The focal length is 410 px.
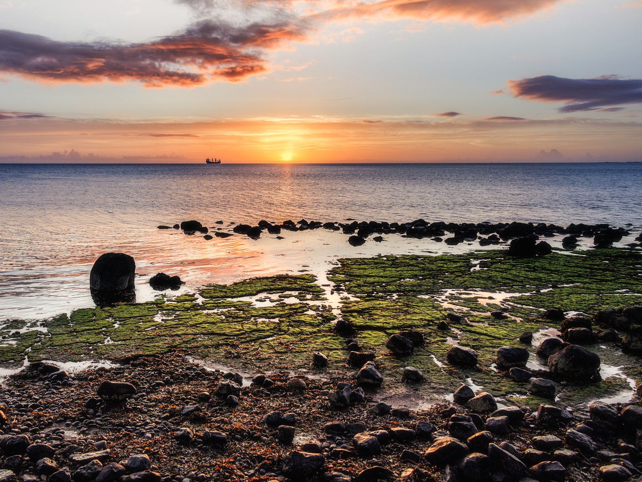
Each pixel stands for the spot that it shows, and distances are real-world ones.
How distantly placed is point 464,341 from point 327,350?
397cm

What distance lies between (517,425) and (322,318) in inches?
287

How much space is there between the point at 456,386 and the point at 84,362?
30.4 ft

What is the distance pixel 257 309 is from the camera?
14.8 m

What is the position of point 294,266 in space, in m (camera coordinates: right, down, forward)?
(-1.43, 1.39, 22.12)

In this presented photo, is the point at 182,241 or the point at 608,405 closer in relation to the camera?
the point at 608,405

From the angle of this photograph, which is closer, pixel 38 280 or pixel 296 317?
pixel 296 317

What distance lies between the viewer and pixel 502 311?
14.2 metres

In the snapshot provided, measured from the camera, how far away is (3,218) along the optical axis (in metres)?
41.0

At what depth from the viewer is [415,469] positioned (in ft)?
20.7

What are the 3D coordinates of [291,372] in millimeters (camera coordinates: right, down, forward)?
(-731, 3205, 9930)

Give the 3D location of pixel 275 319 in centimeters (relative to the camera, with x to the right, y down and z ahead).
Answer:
(-153, 266, 1371)

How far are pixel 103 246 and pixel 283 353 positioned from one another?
22.4 metres

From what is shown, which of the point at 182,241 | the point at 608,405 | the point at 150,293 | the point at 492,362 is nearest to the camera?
the point at 608,405

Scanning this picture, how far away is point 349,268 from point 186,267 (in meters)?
8.79

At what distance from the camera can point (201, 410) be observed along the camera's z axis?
26.3 ft

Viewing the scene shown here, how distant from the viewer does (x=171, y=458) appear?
21.8 ft

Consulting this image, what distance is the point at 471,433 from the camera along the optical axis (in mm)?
7160

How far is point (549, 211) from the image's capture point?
54.4 metres

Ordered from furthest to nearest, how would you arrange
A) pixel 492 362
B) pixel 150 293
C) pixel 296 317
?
pixel 150 293, pixel 296 317, pixel 492 362

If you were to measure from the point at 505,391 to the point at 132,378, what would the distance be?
8433mm

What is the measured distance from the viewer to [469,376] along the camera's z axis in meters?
9.67

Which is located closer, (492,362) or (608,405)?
(608,405)
